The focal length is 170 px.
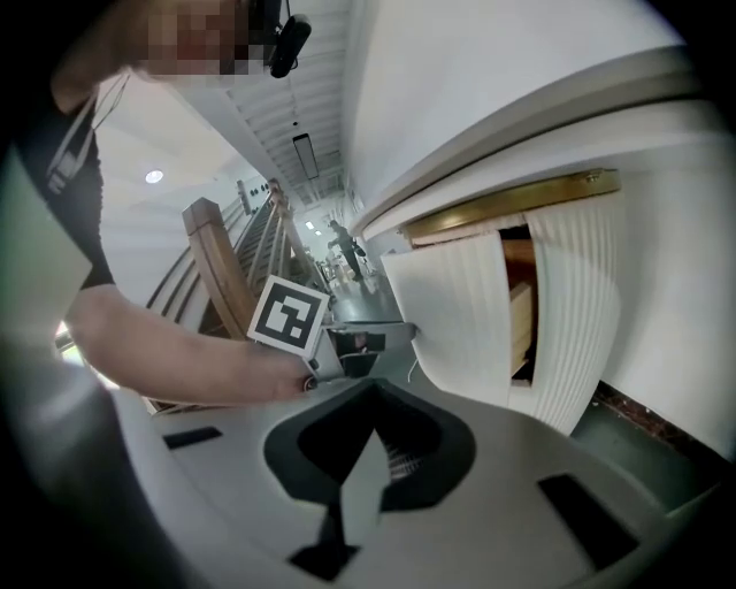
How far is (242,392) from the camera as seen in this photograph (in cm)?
14.6

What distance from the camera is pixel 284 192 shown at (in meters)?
2.84

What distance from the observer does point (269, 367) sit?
0.16 m

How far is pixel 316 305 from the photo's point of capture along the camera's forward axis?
163 mm

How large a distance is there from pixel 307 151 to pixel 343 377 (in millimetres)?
2755

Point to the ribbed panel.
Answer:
(575,312)

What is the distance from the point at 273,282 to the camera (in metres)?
0.16

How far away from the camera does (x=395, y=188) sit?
0.11m

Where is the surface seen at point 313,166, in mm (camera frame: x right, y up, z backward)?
(-951, 2021, -2295)

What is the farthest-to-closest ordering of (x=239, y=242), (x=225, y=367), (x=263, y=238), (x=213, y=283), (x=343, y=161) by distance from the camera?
(x=343, y=161) > (x=263, y=238) > (x=239, y=242) > (x=213, y=283) > (x=225, y=367)

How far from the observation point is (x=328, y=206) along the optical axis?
430.1 cm

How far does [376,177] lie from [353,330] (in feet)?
6.48

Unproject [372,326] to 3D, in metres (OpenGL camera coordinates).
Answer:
(-0.002, -0.038, -0.204)

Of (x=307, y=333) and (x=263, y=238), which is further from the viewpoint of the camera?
(x=263, y=238)

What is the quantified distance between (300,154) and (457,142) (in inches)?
108.67

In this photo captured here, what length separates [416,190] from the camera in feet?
0.37

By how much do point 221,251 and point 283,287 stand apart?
858 mm

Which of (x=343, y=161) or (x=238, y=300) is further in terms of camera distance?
(x=343, y=161)

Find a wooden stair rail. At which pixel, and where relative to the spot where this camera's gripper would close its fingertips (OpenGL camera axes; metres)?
(220, 266), offset (-0.730, 0.187, -0.563)
